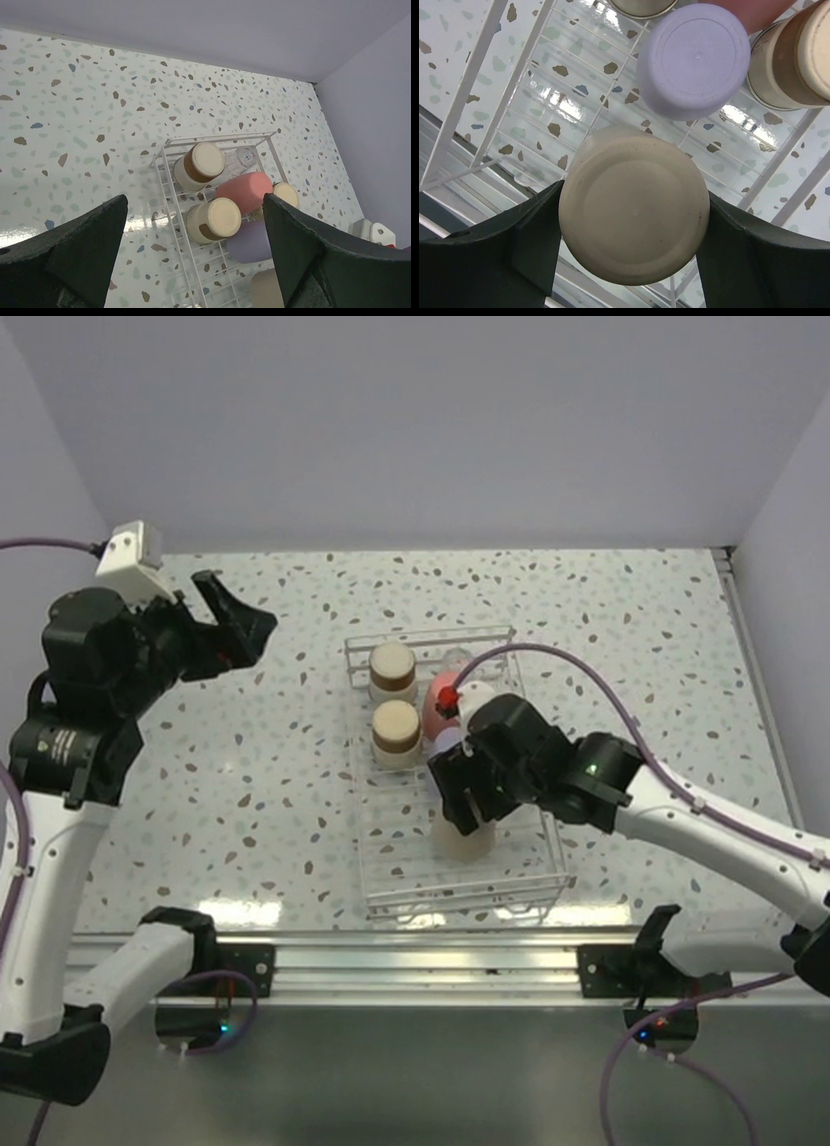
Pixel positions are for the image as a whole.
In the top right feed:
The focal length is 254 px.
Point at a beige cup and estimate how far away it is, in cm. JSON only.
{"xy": [634, 212], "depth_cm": 10.6}
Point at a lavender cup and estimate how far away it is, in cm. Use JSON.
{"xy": [696, 58], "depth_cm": 12.7}
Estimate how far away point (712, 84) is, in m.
0.128
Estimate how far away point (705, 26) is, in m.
0.124
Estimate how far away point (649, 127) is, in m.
0.289
